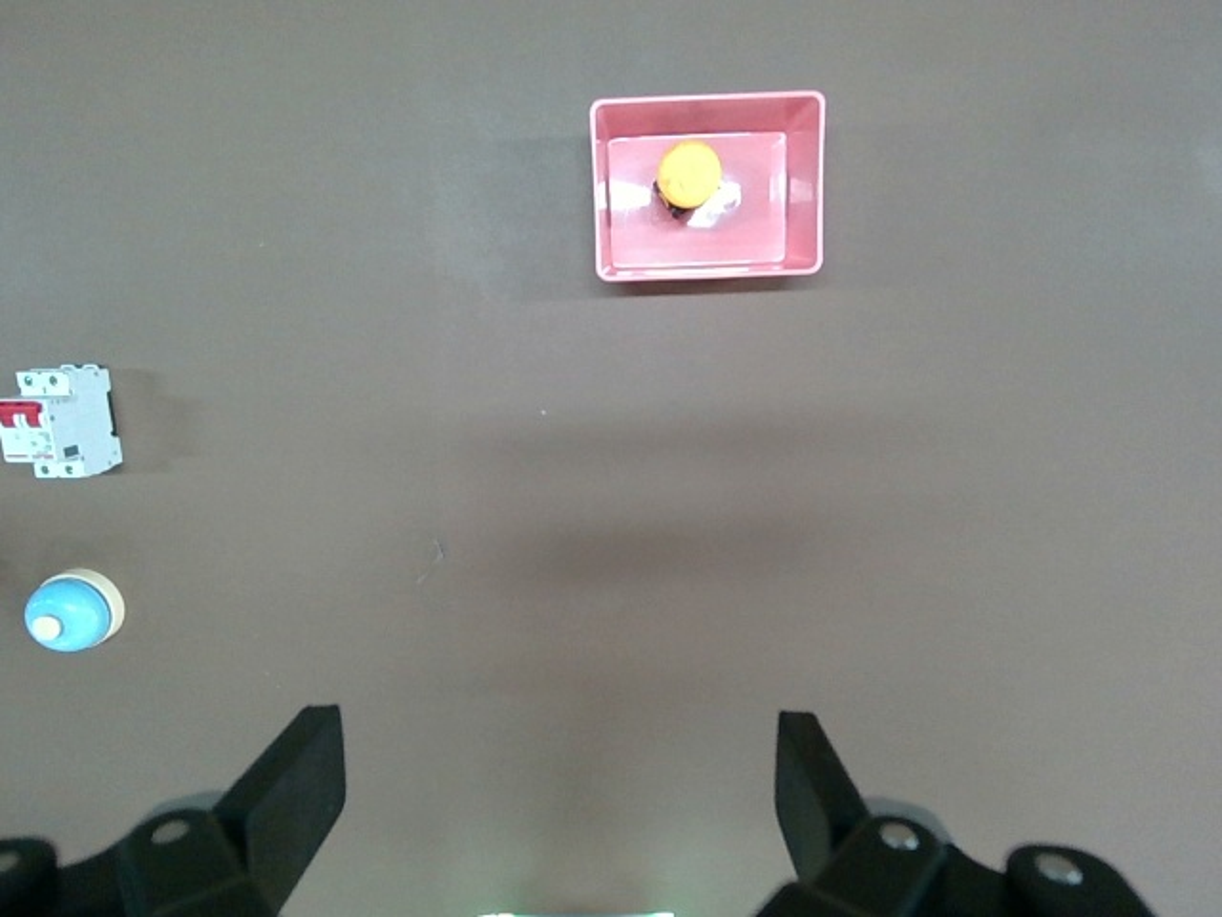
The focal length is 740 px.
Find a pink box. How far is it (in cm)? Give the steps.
Position in the image: (760, 224)
Edges: (706, 96), (713, 278)
Apparent size = √((713 - 706)² + (278 - 96)²) = 182 px
Real size ≈ 12.3 cm
Depth = focal length × real size / apparent size = 740 × 12.3 / 182 = 50.0 cm
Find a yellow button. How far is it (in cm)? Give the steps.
Position in the image: (690, 172)
Edges: (664, 198), (713, 150)
Apparent size = √((713 - 664)² + (198 - 150)²) = 69 px
Real size ≈ 4.0 cm
Depth = focal length × real size / apparent size = 740 × 4.0 / 69 = 42.9 cm
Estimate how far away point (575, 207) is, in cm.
53.2
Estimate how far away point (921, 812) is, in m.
0.64
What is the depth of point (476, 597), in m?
0.60
